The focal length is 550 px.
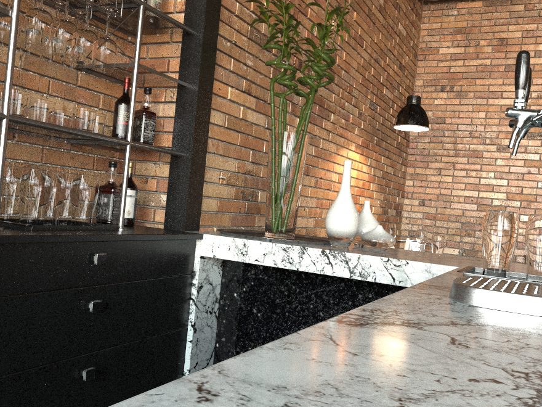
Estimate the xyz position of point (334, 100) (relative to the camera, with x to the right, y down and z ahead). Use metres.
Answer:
(0.48, -0.77, 4.09)

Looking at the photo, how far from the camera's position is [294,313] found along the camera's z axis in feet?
8.15

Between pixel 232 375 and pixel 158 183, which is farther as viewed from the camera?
pixel 158 183

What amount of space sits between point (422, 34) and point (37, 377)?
18.7 feet

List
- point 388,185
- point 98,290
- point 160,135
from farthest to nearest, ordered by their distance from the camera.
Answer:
1. point 388,185
2. point 160,135
3. point 98,290

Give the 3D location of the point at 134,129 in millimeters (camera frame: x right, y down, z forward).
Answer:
(-628, -339, 2534)

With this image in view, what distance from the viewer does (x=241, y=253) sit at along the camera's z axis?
7.86 feet

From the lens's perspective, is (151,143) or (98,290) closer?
(98,290)

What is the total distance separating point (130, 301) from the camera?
214 centimetres

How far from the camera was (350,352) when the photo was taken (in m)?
0.63

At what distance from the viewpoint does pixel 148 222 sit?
2673 mm

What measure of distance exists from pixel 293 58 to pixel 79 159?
60.7 inches

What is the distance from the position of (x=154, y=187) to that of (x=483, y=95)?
14.7ft

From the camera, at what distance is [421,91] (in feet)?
20.4

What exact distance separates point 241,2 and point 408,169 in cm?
389

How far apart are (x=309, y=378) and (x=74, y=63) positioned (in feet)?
6.66

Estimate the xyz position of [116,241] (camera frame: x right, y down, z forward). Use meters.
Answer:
(-0.58, 0.14, 2.05)

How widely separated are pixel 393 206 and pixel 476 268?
4102 millimetres

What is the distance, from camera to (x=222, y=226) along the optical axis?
2.86 meters

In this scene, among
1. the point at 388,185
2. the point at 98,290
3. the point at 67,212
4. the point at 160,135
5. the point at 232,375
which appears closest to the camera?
the point at 232,375

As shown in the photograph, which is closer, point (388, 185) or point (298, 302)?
point (298, 302)

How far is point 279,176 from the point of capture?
2637 millimetres

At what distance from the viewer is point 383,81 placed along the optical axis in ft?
16.8
